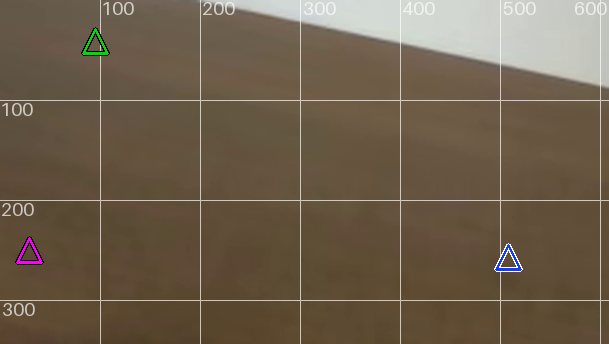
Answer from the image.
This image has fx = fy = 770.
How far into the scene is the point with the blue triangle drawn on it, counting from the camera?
400 millimetres
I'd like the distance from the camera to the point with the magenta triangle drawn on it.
389 millimetres
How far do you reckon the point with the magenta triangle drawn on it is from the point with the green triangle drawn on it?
237 millimetres
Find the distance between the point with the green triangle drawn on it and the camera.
587 millimetres
